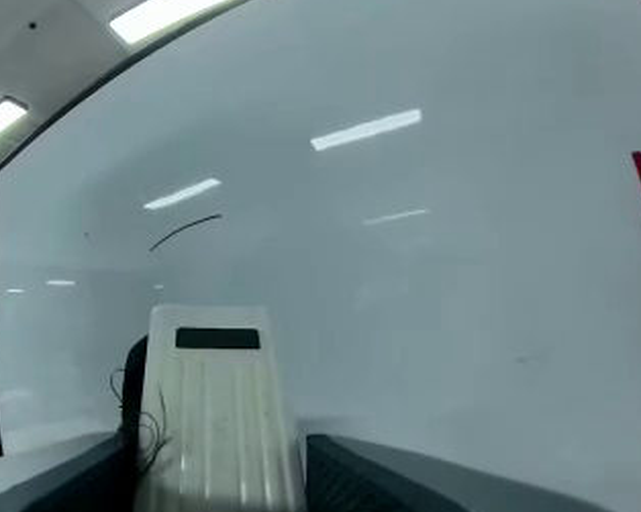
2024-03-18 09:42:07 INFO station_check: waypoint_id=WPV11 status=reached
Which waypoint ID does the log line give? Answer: WPV11
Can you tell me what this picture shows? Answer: A cream ribbed object with a dark slot sits between dark gripper jaws in front of a large glossy white surface that reflects ceiling lights and has a short dark curved line on it.
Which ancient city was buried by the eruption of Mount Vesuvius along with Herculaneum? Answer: Pompeii was buried by the eruption in AD 79.
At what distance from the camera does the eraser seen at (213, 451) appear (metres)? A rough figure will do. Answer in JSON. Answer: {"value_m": 0.08}
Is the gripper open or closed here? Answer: It is partly open, with its jaws on either side of an object.
